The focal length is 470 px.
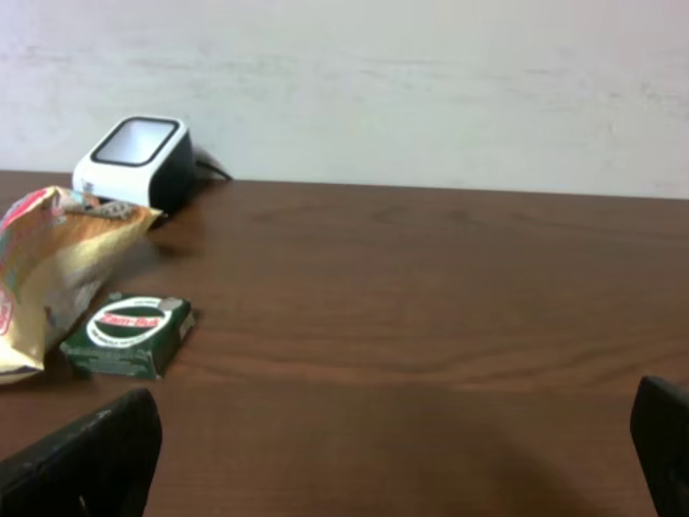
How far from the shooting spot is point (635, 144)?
1.833 feet

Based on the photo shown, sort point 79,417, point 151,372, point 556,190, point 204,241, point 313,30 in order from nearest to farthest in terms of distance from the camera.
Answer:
1. point 79,417
2. point 151,372
3. point 204,241
4. point 313,30
5. point 556,190

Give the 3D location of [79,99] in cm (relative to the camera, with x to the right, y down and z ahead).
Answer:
(-32.1, -19.3, 59.2)

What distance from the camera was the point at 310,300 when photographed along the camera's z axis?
15.91 inches

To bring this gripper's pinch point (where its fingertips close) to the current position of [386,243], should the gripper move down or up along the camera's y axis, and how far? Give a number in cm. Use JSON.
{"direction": "up", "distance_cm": 5.0}

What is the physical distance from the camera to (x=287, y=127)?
1.927 feet

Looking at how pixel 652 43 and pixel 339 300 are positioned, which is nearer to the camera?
pixel 339 300

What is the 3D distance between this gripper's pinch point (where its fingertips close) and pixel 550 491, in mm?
213

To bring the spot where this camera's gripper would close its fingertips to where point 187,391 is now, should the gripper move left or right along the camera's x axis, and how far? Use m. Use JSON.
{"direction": "left", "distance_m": 0.112}

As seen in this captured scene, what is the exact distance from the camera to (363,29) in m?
0.52

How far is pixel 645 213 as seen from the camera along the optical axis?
552mm

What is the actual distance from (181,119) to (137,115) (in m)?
0.06

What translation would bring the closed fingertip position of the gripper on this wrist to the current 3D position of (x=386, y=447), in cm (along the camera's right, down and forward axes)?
(1.8, 7.9, 18.5)

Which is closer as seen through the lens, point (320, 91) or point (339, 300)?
point (339, 300)

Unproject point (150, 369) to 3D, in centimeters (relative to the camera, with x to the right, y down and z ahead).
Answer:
(-13.0, 7.5, 32.5)

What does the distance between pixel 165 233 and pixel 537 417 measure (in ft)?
1.30

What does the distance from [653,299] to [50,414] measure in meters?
0.48

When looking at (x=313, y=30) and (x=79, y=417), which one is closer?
(x=79, y=417)

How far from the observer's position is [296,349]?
1.160ft

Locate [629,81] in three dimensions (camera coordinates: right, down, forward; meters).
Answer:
(0.339, -0.211, 0.522)

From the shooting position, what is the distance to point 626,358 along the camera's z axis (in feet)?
1.11

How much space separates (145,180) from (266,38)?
211 mm

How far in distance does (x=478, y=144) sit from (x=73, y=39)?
49.1 centimetres

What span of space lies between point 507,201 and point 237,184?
0.35 m

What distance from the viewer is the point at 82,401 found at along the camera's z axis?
31.4cm

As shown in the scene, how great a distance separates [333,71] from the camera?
1.799 ft

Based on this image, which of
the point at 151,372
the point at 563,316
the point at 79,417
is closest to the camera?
the point at 79,417
